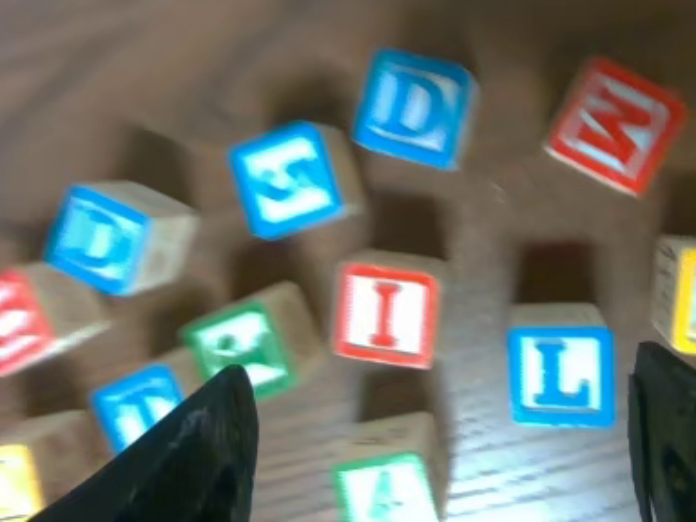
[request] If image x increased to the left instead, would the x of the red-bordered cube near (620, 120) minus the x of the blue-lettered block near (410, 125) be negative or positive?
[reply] negative
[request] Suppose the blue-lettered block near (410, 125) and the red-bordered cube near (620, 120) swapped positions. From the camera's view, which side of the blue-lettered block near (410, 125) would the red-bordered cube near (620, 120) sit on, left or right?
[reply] left
